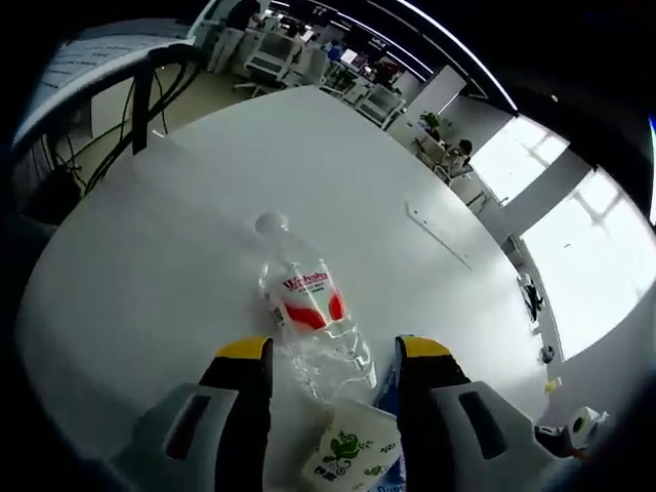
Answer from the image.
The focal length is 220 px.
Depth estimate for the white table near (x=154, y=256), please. 6 inches
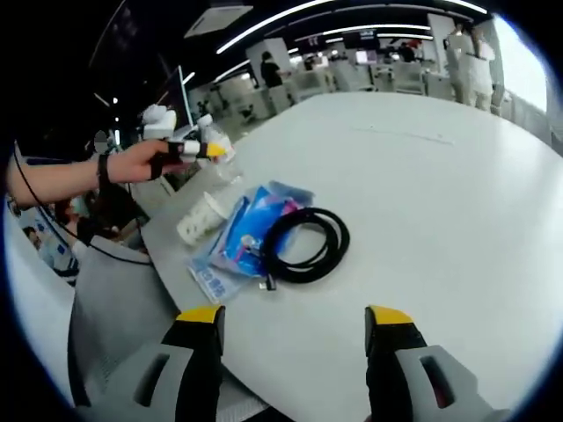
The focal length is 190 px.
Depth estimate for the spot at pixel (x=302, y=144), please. 18 inches
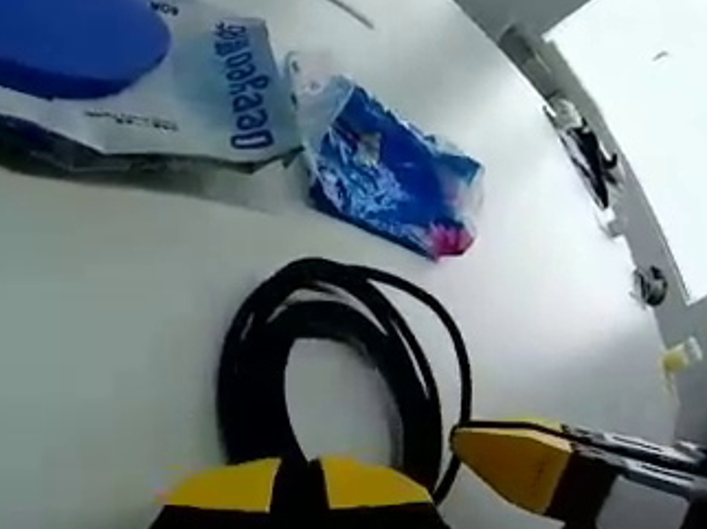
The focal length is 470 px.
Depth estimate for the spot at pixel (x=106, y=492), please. 4 inches
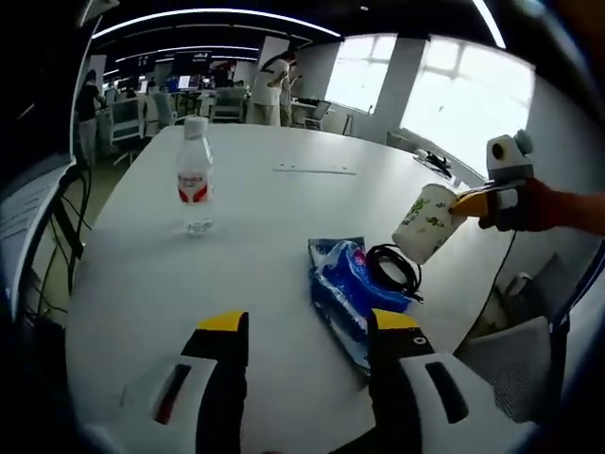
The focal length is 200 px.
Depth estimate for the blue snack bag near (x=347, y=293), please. 9 inches
